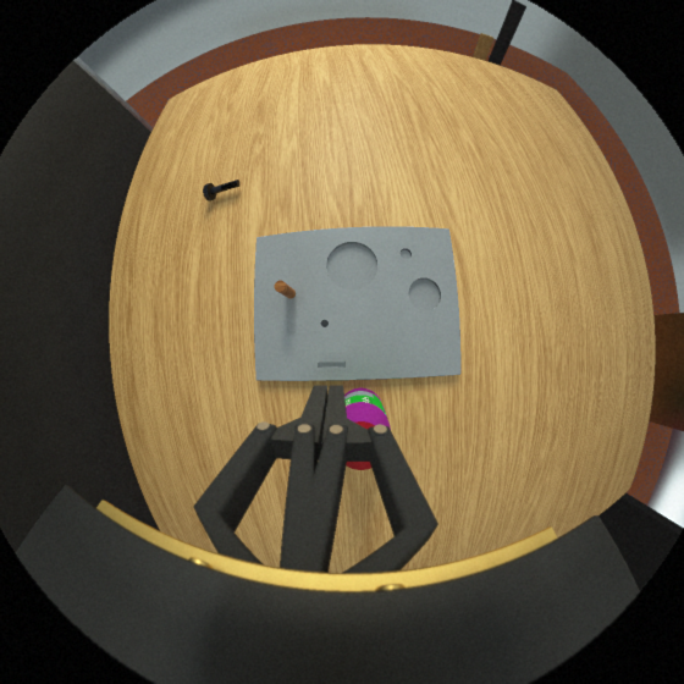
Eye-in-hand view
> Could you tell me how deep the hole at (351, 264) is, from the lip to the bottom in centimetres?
about 0.5 cm
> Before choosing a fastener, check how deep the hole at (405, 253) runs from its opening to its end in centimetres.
about 0.5 cm
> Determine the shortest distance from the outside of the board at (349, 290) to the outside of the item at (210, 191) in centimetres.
about 8.2 cm
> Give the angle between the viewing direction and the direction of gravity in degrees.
about 4 degrees
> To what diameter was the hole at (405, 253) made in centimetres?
about 1.1 cm
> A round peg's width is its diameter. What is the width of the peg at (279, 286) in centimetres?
about 1.0 cm
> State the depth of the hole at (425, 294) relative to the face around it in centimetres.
about 0.5 cm
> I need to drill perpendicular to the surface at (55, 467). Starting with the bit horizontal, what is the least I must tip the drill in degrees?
about 0 degrees
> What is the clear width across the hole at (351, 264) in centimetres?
about 5.0 cm
